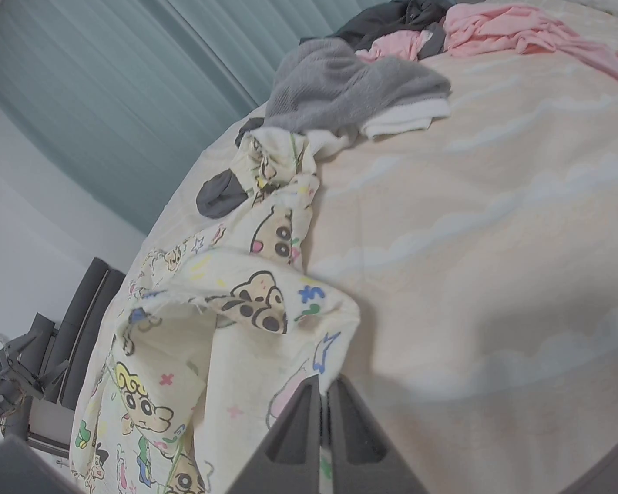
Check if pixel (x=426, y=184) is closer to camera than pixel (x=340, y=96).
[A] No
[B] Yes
B
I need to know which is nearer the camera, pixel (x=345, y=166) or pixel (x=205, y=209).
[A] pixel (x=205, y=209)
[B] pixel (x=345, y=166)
B
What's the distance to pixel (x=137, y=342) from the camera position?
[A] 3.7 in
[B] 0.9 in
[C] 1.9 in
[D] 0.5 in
A
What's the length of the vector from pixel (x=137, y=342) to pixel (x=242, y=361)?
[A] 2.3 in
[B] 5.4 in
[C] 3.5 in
A
